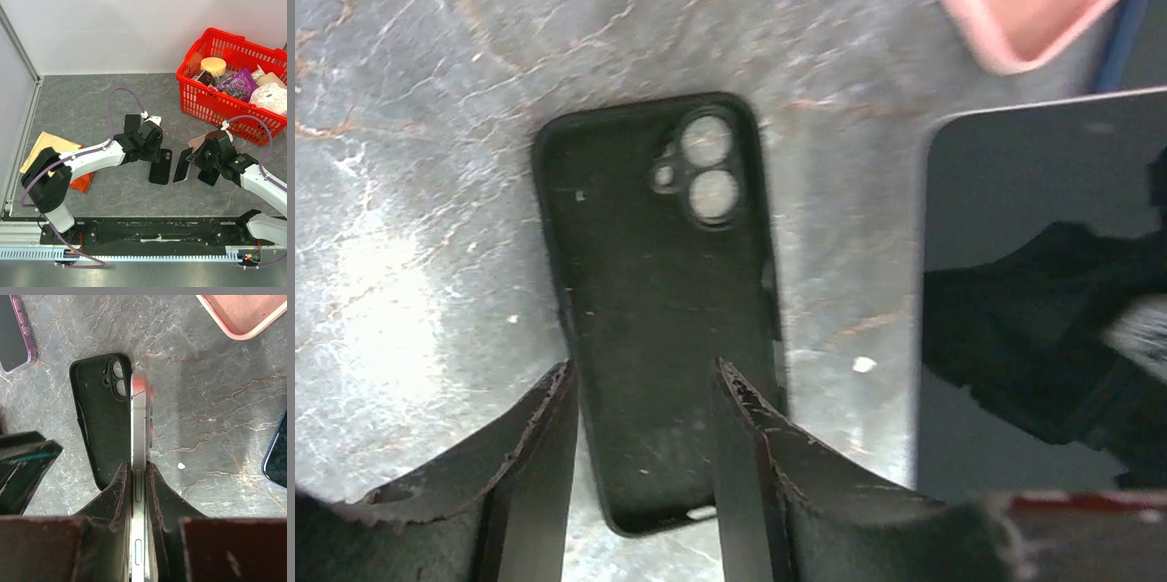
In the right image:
Prompt: Please work out how wide the black rubbery phone case at 658,288 is.
Response: Roughly 7.8 centimetres

Prompt: Need to know how long the black rubbery phone case at 658,288 is before moving on.
Response: Roughly 15.3 centimetres

